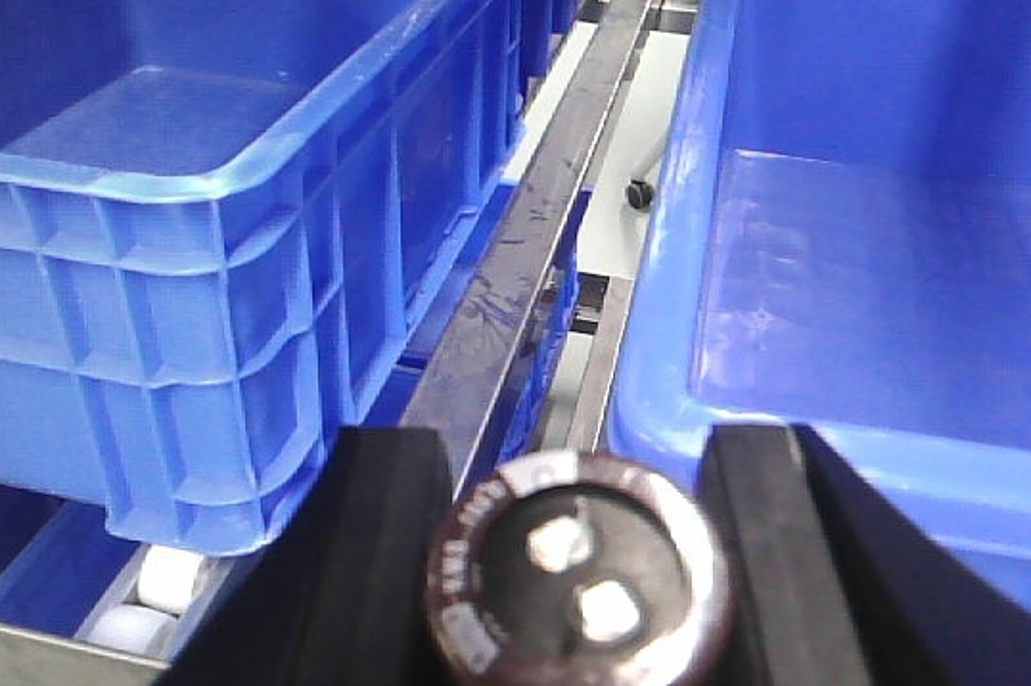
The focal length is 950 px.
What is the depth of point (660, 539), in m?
0.09
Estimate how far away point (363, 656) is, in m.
0.07
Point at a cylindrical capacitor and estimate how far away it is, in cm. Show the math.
Location: (579, 585)
Endpoints: (428, 589), (729, 589)
Span in the image = 729 - 428 = 301 px
Actual span ~ 2.7 cm
Depth = focal length * actual span / span in the image = 950 * 2.7 / 301 = 8.5 cm
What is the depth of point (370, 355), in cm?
43.9
